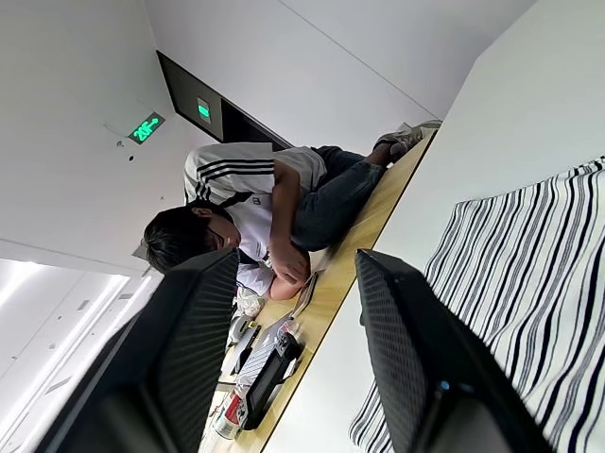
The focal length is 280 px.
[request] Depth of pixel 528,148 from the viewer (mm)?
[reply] That's 338 millimeters.
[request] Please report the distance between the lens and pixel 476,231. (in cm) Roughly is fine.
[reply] Roughly 33 centimeters.
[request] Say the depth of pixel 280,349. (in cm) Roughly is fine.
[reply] Pixel 280,349 sits about 65 centimeters away.
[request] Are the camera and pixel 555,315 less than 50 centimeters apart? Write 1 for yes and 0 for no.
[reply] 1
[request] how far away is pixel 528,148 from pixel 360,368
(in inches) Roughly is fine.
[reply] It's about 13 inches.
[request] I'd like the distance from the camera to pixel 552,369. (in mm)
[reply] About 176 millimeters from the camera.
